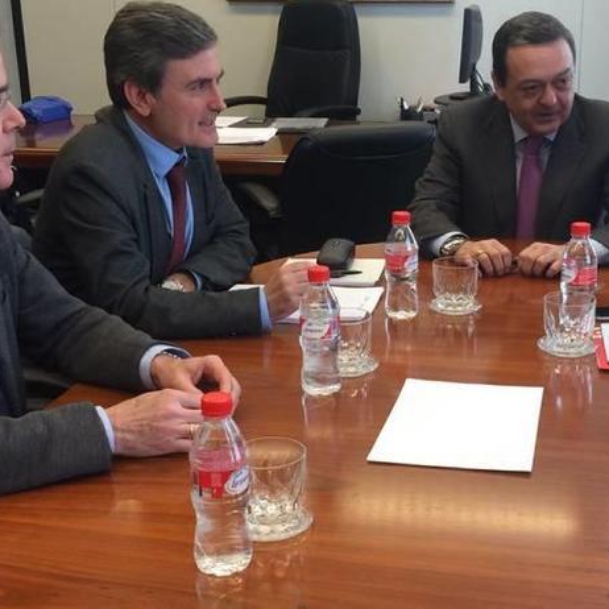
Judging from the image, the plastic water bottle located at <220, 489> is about 0.6 feet long.
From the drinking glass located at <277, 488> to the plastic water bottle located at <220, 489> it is 0.3 feet.
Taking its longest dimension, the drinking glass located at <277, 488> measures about 0.4 feet.
